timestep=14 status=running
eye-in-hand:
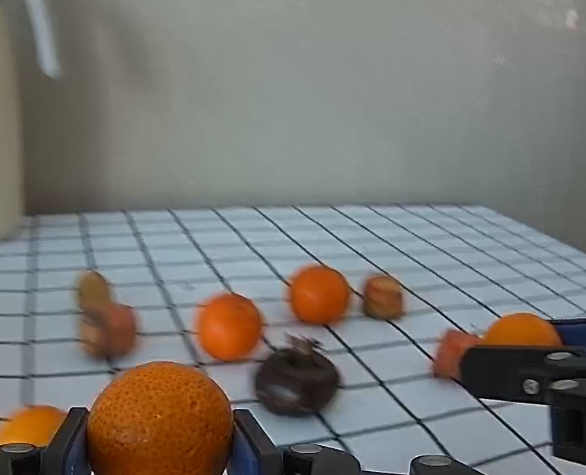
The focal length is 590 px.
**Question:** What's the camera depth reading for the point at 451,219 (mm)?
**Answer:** 721

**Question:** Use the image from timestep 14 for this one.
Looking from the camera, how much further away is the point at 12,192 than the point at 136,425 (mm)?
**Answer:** 374

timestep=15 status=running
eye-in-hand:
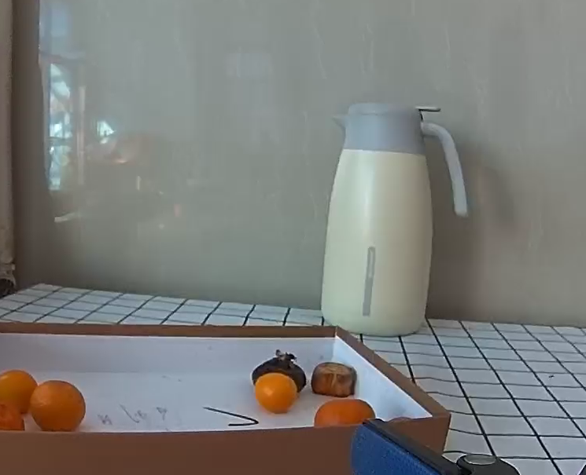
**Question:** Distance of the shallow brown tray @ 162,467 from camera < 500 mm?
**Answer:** Yes

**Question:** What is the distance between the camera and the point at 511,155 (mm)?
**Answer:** 821

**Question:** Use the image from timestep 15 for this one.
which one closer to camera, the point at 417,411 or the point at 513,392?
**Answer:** point at 417,411

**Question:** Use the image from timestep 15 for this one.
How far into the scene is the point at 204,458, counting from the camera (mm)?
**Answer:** 318

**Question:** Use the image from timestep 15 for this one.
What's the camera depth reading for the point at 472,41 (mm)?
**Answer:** 810

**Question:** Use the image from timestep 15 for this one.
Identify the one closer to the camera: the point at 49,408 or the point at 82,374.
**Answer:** point at 49,408

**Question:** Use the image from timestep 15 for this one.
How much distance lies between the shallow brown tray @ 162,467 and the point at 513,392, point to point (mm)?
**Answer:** 378

